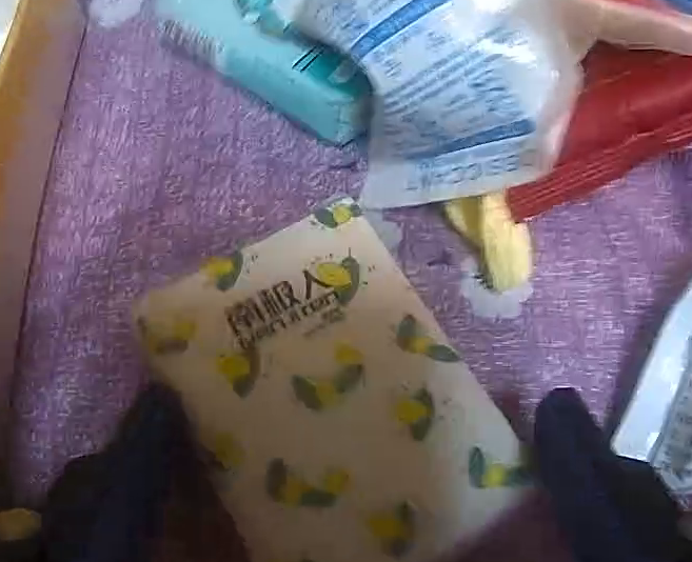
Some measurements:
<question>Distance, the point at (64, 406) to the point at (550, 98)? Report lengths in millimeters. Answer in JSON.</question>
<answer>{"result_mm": 126}</answer>
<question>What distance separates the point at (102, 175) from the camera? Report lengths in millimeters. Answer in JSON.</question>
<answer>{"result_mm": 165}</answer>
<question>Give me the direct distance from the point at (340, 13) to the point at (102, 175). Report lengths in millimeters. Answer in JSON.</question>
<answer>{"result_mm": 78}</answer>
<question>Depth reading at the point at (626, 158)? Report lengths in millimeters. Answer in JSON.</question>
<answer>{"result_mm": 140}</answer>
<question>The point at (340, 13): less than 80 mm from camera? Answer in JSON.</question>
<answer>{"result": false}</answer>
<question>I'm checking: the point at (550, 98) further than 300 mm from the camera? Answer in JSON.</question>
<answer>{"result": false}</answer>
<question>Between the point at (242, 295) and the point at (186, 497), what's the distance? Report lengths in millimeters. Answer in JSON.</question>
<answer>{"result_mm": 46}</answer>
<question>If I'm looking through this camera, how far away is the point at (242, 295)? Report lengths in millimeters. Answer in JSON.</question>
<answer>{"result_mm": 125}</answer>
